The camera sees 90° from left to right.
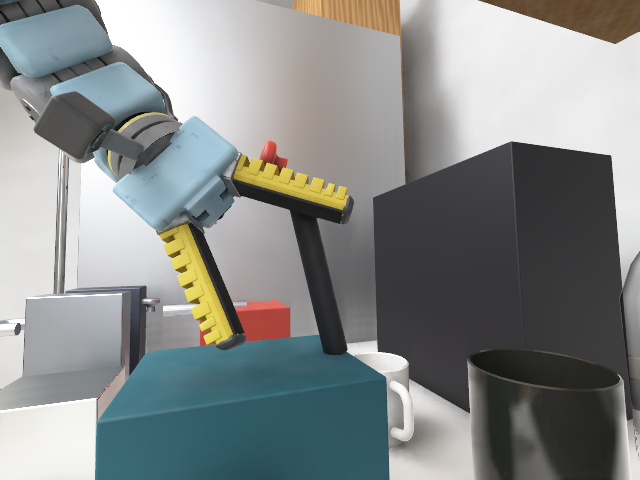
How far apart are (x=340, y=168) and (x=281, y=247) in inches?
11.35

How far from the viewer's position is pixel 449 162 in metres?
1.193

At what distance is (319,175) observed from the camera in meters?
0.901

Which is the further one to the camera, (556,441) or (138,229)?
(138,229)

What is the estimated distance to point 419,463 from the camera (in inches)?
14.18

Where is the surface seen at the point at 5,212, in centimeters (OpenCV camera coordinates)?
(-176.9, -15.5, 179.5)

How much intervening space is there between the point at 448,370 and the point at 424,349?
0.063m

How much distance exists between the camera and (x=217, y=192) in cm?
23.3

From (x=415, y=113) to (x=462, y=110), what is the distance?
11.41 inches

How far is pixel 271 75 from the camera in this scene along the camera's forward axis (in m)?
0.876

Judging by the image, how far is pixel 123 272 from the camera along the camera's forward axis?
2.388 feet

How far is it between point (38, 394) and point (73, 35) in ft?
1.023

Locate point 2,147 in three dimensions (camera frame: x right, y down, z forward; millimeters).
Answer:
(-1802, -525, 1811)

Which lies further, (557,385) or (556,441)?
(557,385)

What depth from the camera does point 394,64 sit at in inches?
39.83

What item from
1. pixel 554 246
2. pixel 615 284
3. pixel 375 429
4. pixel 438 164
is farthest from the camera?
pixel 438 164

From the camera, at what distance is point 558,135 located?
2.690ft

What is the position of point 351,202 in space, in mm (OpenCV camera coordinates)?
(23, -27, 228)

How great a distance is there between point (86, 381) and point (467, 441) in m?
0.447

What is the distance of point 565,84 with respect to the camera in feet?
2.639

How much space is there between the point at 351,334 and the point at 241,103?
69.6cm

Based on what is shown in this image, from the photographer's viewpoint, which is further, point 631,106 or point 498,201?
point 631,106

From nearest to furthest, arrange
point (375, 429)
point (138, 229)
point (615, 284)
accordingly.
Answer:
point (375, 429) < point (615, 284) < point (138, 229)
